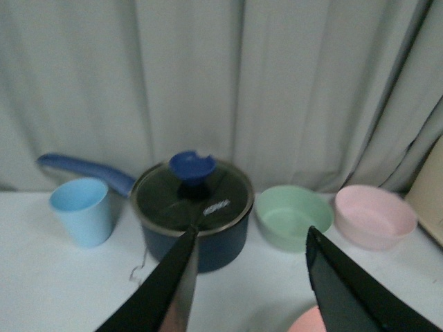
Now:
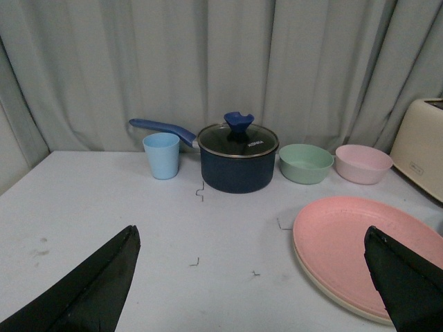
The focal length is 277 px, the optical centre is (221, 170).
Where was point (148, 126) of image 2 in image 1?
[64, 166]
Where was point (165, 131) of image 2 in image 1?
[88, 176]
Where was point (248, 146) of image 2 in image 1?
[205, 213]
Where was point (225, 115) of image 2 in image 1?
[172, 160]
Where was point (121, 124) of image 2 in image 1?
[29, 161]
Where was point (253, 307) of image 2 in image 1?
out of view
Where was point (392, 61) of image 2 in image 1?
[425, 74]
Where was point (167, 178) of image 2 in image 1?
[94, 246]
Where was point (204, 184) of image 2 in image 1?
[146, 255]
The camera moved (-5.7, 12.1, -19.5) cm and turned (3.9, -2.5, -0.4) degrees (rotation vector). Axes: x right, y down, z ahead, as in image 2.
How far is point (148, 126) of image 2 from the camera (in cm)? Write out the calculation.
Same point in image 1: (64, 166)
Lens distortion: small
Without the rotation = (64, 166) rotated by (-3.9, 2.5, 0.4) degrees = (79, 184)
Parallax in x = 79 - 148 = -69 px
Pixels from centre = 79 - 221 = -142 px
Depth = (focal length * move right - pixels from centre * move ahead) / parallax = (277 * (-5.7) - (-142) * (-19.5)) / (-69) = (-1578.9 - 2769) / (-69) = -4347.9 / (-69) = 63.0 cm
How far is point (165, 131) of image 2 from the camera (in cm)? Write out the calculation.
Same point in image 1: (88, 176)
Lens distortion: small
Without the rotation = (88, 176) rotated by (-3.9, 2.5, 0.4) degrees = (102, 194)
Parallax in x = 102 - 165 = -63 px
Pixels from centre = 102 - 221 = -119 px
Depth = (focal length * move right - pixels from centre * move ahead) / parallax = (277 * (-5.7) - (-119) * (-19.5)) / (-63) = (-1578.9 - 2320.5) / (-63) = -3899.4 / (-63) = 61.9 cm
